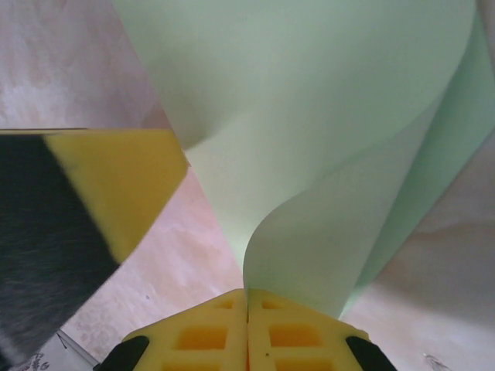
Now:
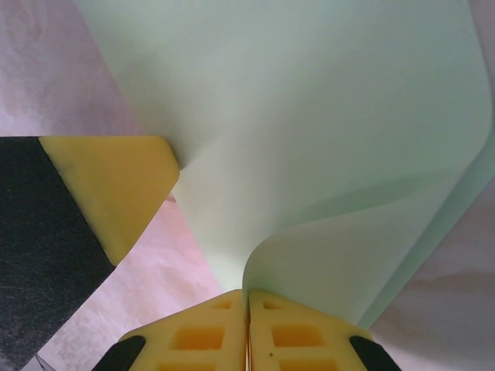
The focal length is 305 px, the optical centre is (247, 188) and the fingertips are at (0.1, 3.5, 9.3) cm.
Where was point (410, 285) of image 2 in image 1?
[412, 238]
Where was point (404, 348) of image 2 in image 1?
[403, 298]
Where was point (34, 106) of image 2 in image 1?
[58, 77]
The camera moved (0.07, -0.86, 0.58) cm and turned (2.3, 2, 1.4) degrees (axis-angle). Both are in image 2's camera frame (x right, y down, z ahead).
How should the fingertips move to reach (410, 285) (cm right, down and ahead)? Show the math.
In image 1: (412, 238)
Lens distortion: small
With the camera's turn undone = (412, 238) rotated by (-2.3, -2, -1.4) degrees = (401, 246)
Disparity in y = 246 - 285 = -39 px
Pixels from centre = 246 - 188 = 58 px
Depth = (focal length * move down - pixels from centre * move ahead) / disparity = (305 * (-0.86) - 58 * 0.58) / (-39) = (-262.3 - 33.64) / (-39) = -295.94 / (-39) = 7.6 cm
Right of the camera = (x - centre x) * depth / focal length = (410 - 247) * 7.6 / 305 = 4.1 cm
Down from the camera = (y - centre y) * depth / focal length = (285 - 188) * 7.6 / 305 = 2.4 cm
From the fingertips = (right, down, depth) - fingertips = (4.1, 2.4, 7.6) - (0.1, 3.5, 9.3) = (4.0, -1.1, -1.7) cm
Between the fingers? maybe
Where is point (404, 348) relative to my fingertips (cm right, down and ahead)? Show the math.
In image 1: (403, 298)
Lens distortion: small
With the camera's turn undone = (403, 298) rotated by (-2.3, -2, -1.4) degrees = (395, 306)
Disparity in y = 306 - 348 = -42 px
Pixels from centre = 306 - 188 = 118 px
Depth = (focal length * move down - pixels from centre * move ahead) / disparity = (305 * (-0.86) - 118 * 0.58) / (-42) = (-262.3 - 68.44) / (-42) = -330.74 / (-42) = 7.9 cm
Right of the camera = (x - centre x) * depth / focal length = (404 - 247) * 7.9 / 305 = 4.1 cm
Down from the camera = (y - centre y) * depth / focal length = (348 - 188) * 7.9 / 305 = 4.1 cm
From the fingertips = (right, down, depth) - fingertips = (4.1, 4.1, 7.9) - (0.1, 3.5, 9.3) = (4.0, 0.6, -1.4) cm
Between the fingers? maybe
